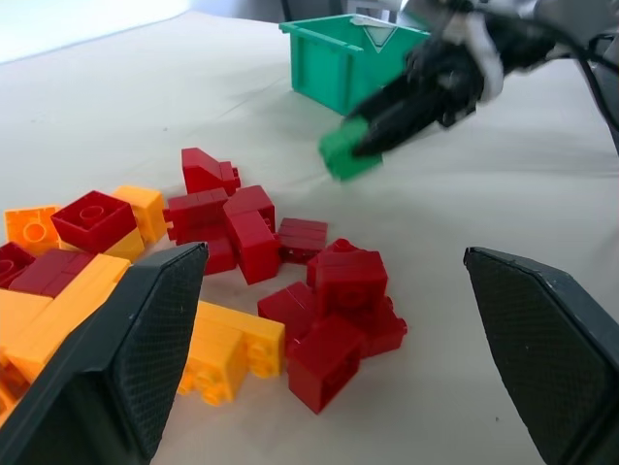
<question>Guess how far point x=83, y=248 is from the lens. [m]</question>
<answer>It's about 0.204 meters away.</answer>
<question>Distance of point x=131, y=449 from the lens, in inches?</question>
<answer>2.5 inches.</answer>
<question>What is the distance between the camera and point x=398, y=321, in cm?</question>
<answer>18.4 centimeters or so.</answer>
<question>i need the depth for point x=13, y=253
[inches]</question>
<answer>I'd estimate 8.2 inches.</answer>
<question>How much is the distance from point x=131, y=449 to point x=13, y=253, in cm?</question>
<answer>Looks like 19.8 centimeters.</answer>
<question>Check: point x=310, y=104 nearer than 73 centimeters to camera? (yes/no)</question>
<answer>yes</answer>
